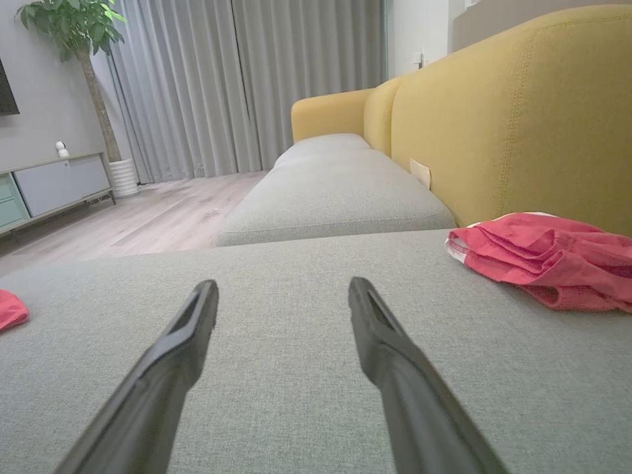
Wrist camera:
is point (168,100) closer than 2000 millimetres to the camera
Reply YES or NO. NO
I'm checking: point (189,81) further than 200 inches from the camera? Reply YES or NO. NO
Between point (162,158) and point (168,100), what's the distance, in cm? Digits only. 69.4
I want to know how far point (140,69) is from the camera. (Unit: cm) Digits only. 361.7
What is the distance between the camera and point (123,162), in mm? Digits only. 3187
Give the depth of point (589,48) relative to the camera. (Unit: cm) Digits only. 54.4
